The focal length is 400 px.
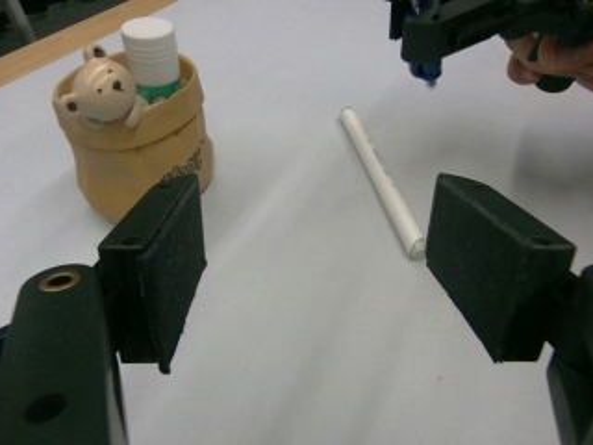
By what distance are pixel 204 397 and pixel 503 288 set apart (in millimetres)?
147

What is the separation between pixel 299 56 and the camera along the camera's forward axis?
0.399 m

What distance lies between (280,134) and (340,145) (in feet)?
0.155

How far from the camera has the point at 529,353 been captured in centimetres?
8.4

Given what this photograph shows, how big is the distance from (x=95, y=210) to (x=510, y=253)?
248mm

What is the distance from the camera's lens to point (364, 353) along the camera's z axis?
0.198 meters

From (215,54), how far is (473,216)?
37.0cm

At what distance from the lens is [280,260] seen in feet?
0.770

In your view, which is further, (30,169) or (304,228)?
(30,169)

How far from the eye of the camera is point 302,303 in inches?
8.52

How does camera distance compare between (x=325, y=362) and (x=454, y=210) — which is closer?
(x=454, y=210)

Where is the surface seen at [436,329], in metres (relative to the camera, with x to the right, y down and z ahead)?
(0.072, 0.055, 0.207)

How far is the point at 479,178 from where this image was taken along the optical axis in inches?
11.19

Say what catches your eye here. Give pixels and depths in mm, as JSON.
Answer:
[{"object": "holder", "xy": [139, 139], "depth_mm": 204}, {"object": "white-capped tube", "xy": [151, 58], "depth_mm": 196}]

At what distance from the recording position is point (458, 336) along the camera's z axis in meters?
0.205

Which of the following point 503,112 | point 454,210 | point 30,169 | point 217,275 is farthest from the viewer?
point 503,112

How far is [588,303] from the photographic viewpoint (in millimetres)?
70

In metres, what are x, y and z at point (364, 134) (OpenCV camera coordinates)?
(0.050, -0.065, 0.298)
